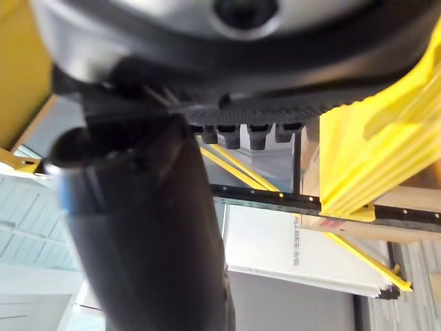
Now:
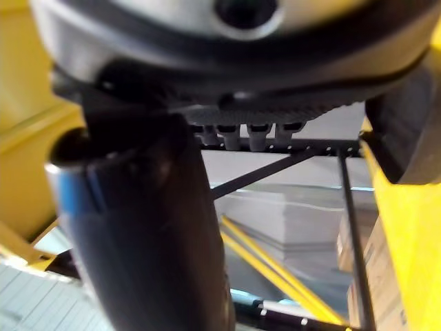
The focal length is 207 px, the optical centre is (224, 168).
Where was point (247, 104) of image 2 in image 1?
on the gripper
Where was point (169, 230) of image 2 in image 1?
on the gripper
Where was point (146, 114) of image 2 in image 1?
on the gripper
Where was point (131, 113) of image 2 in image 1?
on the gripper
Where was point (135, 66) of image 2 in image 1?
on the gripper
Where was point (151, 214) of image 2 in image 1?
on the gripper
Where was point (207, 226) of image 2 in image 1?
on the gripper
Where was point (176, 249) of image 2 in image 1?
on the gripper
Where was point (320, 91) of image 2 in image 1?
on the gripper
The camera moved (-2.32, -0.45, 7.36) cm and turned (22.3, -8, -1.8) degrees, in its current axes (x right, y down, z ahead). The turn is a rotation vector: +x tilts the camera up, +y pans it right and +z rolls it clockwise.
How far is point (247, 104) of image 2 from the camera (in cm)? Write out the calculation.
In image 1: it moves with the camera, so can't triangulate
Depth ≈ 6.5 cm
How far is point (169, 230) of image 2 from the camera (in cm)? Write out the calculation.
In image 1: it moves with the camera, so can't triangulate
Depth ≈ 5.0 cm
